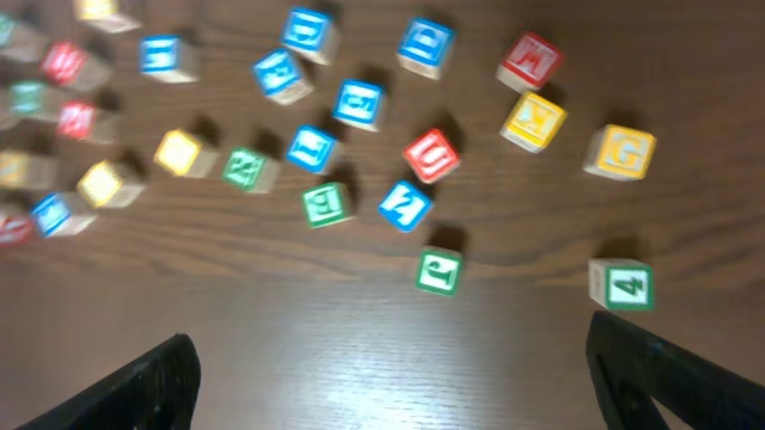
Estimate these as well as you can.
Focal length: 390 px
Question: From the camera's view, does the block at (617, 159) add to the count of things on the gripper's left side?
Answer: no

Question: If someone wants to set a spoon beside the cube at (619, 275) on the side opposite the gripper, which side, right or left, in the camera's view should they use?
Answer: right

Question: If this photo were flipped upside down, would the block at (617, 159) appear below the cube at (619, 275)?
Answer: yes

